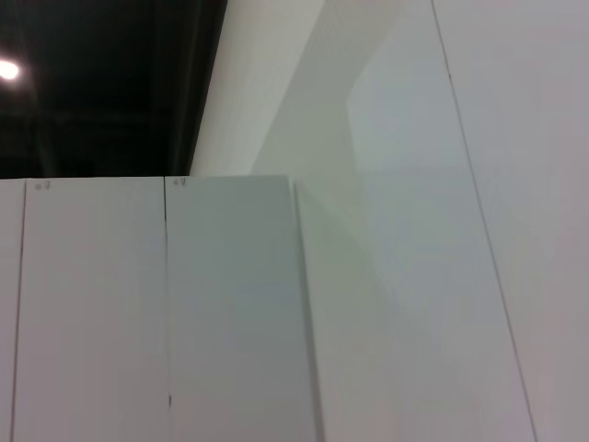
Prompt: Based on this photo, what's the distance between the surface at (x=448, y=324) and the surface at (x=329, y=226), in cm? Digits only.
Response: 51.6

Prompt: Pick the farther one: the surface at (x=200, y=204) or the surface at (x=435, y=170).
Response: surface at (x=200, y=204)

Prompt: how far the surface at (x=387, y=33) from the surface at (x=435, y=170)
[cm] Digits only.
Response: 29.9

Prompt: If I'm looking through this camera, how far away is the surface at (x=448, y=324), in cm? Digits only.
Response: 82.3

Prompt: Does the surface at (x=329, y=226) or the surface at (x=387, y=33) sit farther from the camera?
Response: surface at (x=329, y=226)

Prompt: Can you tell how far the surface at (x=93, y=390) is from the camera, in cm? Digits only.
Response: 130.7

